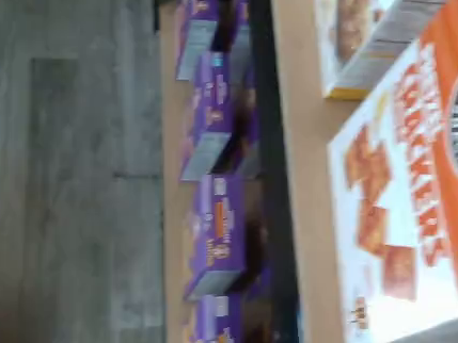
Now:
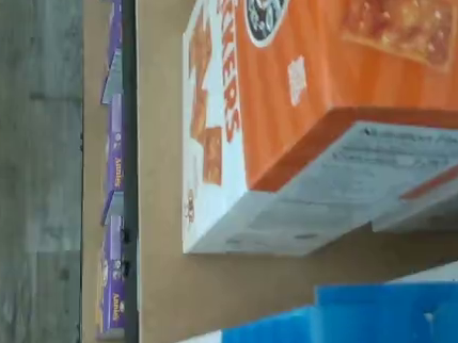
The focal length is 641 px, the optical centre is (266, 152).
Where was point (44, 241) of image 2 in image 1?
[126, 317]
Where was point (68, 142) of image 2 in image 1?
[148, 218]
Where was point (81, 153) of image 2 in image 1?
[160, 230]
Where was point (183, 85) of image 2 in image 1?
[333, 193]
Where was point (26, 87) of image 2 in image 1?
[108, 167]
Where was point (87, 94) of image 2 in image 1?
[166, 172]
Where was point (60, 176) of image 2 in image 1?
[141, 252]
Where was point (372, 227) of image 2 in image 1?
out of view
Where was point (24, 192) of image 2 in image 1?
[107, 269]
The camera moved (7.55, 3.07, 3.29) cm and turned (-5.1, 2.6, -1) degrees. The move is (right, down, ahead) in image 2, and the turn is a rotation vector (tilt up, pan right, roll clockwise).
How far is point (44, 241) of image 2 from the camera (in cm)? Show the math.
In image 1: (126, 317)
Lens distortion: small
With the camera's turn undone = (126, 317) rotated by (5.1, -2.6, 1) degrees = (96, 256)
Disparity in x = 96 - 44 = 52 px
Pixels from centre = 96 - 266 = -170 px
Depth = (focal length × move right - pixels from centre × move ahead) / disparity = (641 × 7.55 - (-170) × 3.29) / 52 = (4839.55 - (-559.3)) / 52 = 5398.85 / 52 = 103.8 cm
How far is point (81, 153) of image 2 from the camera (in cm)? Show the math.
In image 1: (160, 230)
Lens distortion: small
With the camera's turn undone = (160, 230) rotated by (5.1, -2.6, 1) degrees = (130, 171)
Disparity in x = 130 - 81 = 49 px
Pixels from centre = 130 - 266 = -136 px
Depth = (focal length × move right - pixels from centre × move ahead) / disparity = (641 × 7.55 - (-136) × 3.29) / 49 = (4839.55 - (-447.44)) / 49 = 5286.99 / 49 = 107.9 cm
